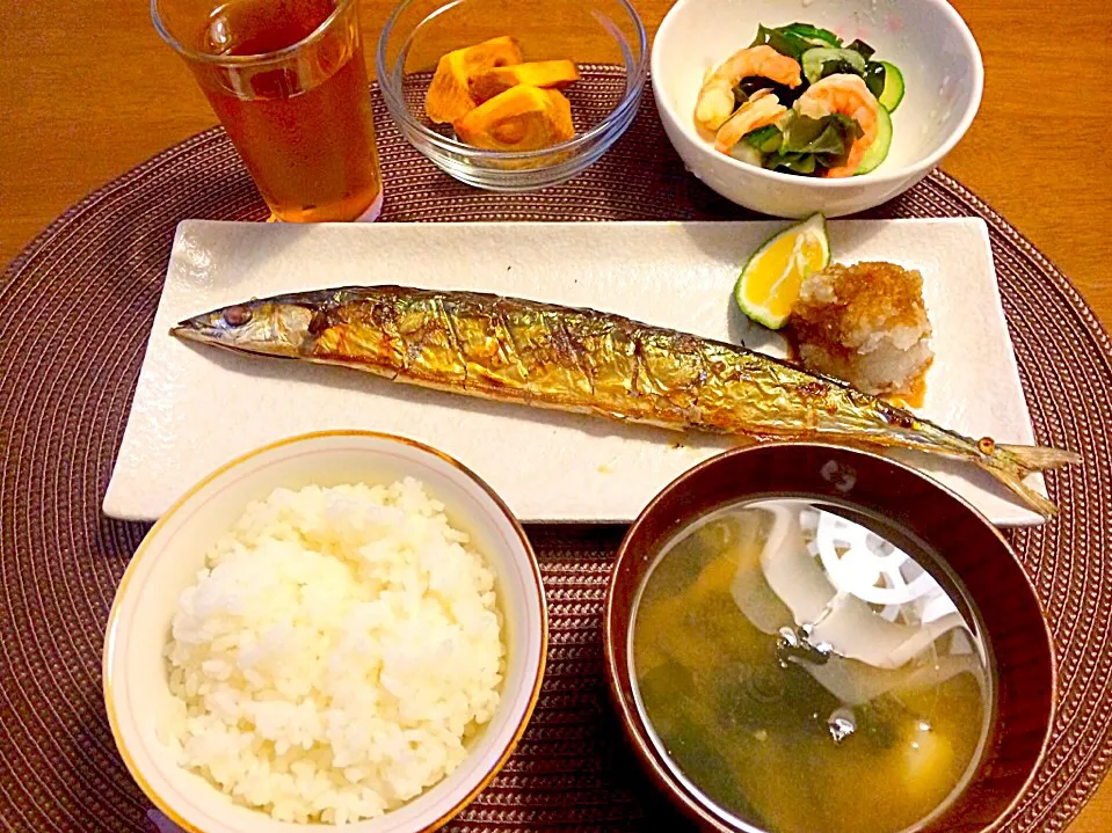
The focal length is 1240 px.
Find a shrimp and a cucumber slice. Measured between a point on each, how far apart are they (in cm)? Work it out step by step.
Shrimp: pixel (845, 104), depth ≈ 44.3 cm
Cucumber slice: pixel (878, 144), depth ≈ 45.5 cm
Difference in the image plane ≈ 1.9 cm
Depth difference = 45.5 - 44.3 = 1.2 cm
Total distance = sqrt(difference in the image plane^2 + depth difference^2) = sqrt(1.9^2 + 1.2^2) = 2.2 cm
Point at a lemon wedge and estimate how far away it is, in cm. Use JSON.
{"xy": [782, 271], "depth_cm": 42.7}
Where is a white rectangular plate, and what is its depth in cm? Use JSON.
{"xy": [536, 268], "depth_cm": 43.8}
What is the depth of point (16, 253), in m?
0.449
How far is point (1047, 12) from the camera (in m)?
0.521
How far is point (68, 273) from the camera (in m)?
0.442
